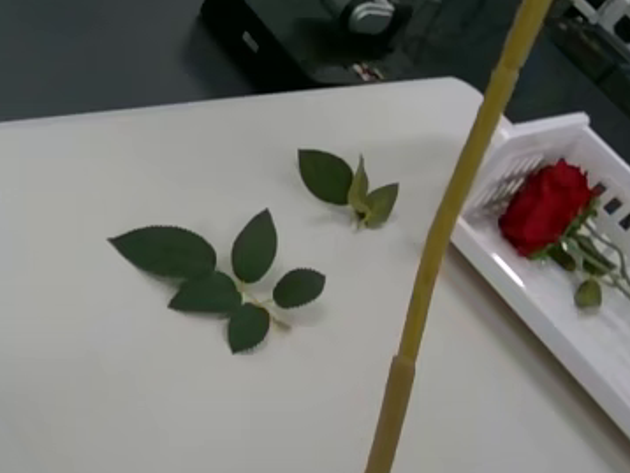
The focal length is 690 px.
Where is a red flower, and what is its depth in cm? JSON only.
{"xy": [546, 204], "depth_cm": 72.0}
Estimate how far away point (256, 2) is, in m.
2.336
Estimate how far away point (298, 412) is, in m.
0.464
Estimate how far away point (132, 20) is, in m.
2.235
